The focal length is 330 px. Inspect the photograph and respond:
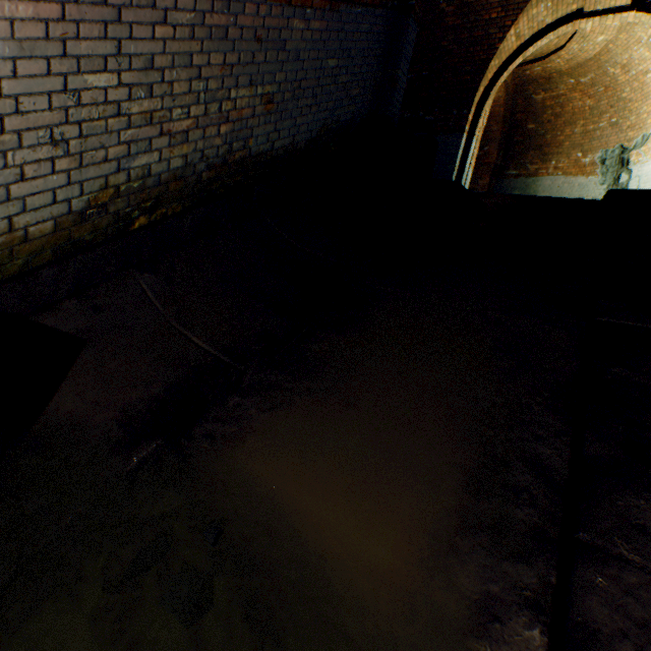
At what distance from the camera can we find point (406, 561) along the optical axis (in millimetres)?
1196

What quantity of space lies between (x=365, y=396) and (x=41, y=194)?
241cm

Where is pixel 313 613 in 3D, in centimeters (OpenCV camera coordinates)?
(-4, 98, 111)

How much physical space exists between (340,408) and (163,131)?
2547mm

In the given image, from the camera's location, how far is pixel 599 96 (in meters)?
9.51

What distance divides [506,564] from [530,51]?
11.1 meters

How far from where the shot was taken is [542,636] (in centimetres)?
101

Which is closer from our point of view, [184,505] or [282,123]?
[184,505]

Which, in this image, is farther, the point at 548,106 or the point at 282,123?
the point at 548,106

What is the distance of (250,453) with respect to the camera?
1.62m

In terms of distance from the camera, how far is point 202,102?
2.78m

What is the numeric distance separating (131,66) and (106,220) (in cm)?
108

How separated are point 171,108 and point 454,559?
3.39m

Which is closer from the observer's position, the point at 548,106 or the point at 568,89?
the point at 568,89

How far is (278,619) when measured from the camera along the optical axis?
3.62ft

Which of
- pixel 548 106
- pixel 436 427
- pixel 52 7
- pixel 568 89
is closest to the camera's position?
pixel 436 427

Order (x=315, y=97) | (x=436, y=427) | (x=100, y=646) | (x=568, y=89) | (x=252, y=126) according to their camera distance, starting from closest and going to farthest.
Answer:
(x=100, y=646) < (x=436, y=427) < (x=252, y=126) < (x=315, y=97) < (x=568, y=89)

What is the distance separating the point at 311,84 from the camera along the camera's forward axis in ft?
12.3

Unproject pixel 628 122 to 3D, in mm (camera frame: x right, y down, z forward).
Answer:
(8542, -5728, 9188)

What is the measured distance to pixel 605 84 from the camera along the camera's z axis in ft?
30.1

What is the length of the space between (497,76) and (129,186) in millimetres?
9767

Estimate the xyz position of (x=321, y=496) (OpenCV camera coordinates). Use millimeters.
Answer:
(-15, 745, 1414)

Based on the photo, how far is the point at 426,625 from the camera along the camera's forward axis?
1.06 metres
